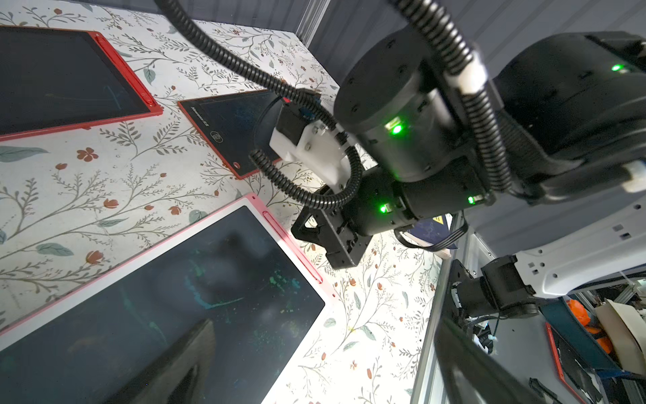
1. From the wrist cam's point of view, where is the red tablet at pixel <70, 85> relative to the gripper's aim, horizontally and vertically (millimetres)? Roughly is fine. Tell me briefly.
293mm to the left and 82mm up, roughly.
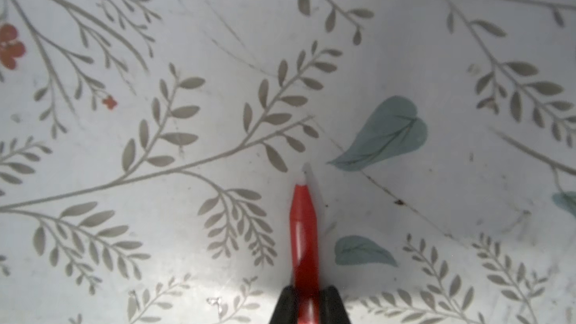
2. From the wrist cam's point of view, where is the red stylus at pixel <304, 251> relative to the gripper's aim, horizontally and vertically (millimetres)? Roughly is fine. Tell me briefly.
3mm to the left and 19mm up, roughly.
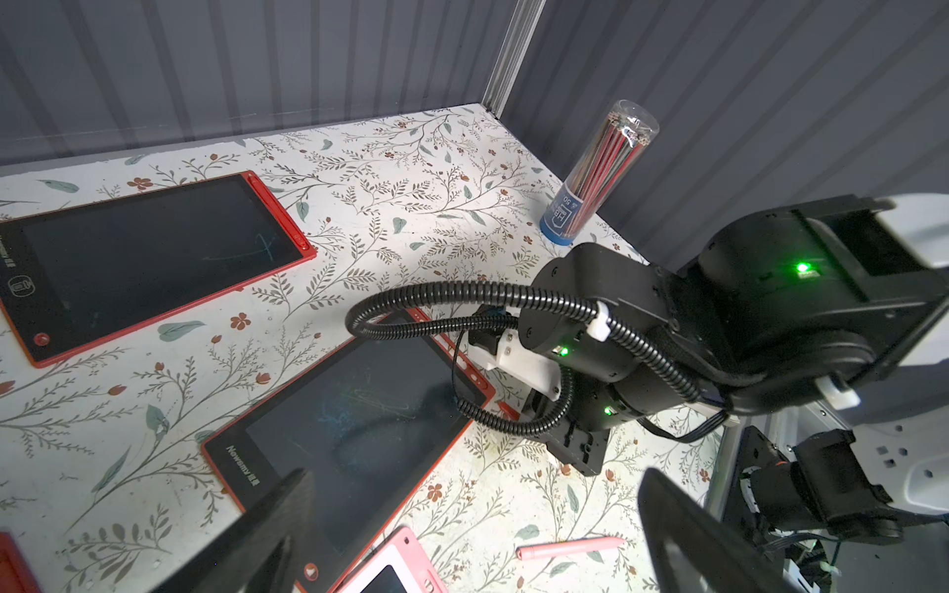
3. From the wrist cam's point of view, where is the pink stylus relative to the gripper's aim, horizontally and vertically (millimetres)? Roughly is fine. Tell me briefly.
102mm to the right and 255mm down, roughly.
